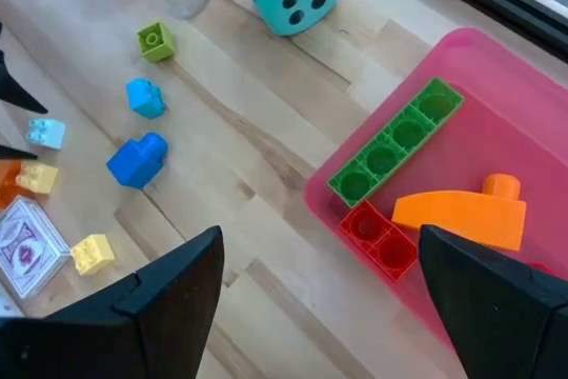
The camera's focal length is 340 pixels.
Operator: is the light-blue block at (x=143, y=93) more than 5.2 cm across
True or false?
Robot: False.
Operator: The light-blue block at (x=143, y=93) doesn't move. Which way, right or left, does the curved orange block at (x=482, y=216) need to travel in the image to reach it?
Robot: left
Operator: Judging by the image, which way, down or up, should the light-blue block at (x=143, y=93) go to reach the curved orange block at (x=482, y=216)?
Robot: down
